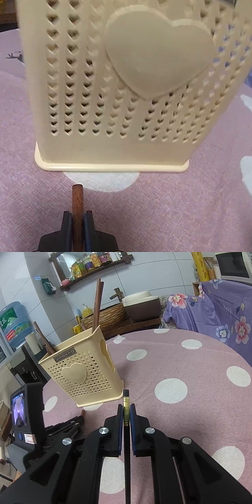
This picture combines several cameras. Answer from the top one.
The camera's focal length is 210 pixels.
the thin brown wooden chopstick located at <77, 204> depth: 5.0 inches
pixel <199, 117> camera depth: 5.4 inches
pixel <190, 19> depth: 3.3 inches
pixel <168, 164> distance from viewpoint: 6.7 inches
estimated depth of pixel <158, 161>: 6.4 inches
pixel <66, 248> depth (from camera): 2.9 inches
